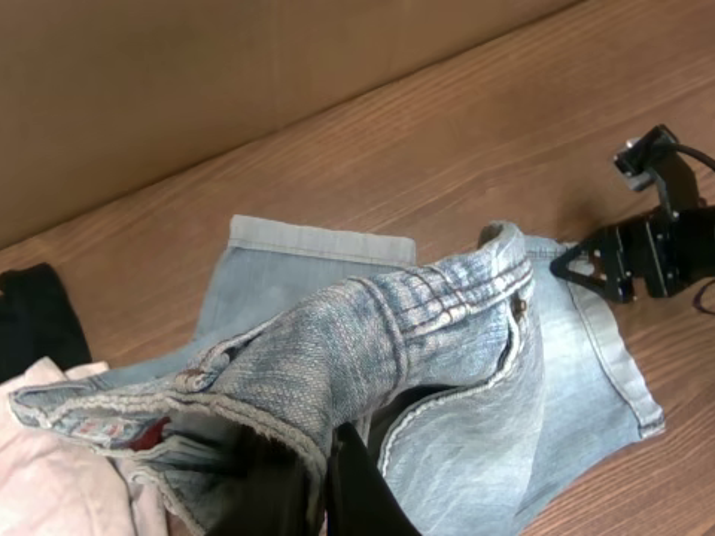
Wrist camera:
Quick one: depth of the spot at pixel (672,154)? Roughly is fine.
43 centimetres.
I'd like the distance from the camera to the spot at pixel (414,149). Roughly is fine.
56 centimetres.
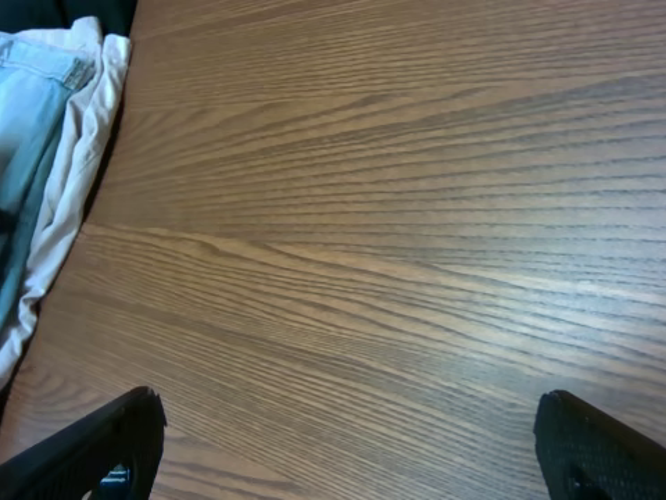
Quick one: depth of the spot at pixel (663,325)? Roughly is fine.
22 centimetres.
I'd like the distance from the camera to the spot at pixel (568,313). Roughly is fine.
24 centimetres.
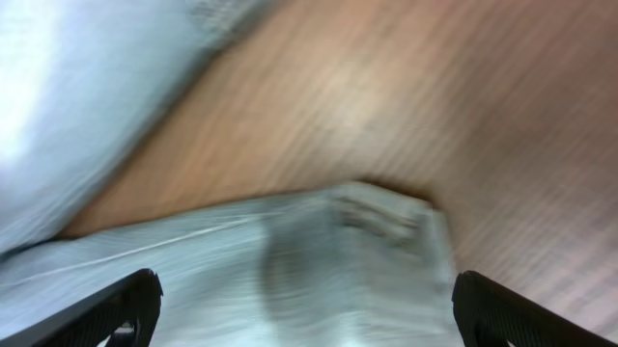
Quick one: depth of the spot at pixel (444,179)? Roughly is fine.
14 centimetres.
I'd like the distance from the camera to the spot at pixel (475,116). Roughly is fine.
13 centimetres.
